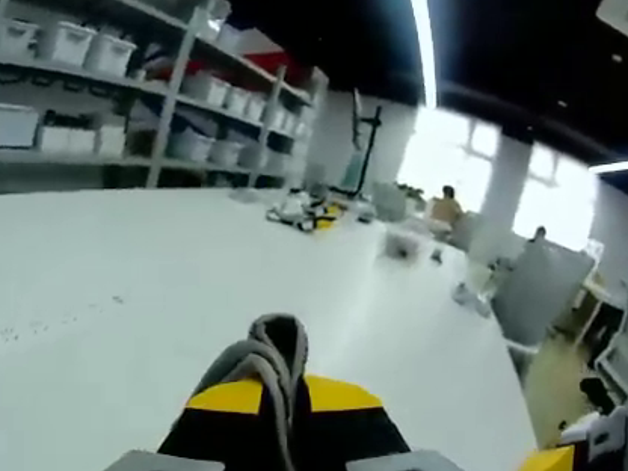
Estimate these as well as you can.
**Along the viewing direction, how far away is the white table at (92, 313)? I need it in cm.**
31.5

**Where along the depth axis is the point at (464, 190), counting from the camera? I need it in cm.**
535.0

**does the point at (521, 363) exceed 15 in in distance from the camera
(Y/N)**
Y

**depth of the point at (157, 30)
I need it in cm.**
199.7

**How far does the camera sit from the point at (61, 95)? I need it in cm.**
170.4

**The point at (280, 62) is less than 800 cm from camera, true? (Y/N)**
Y

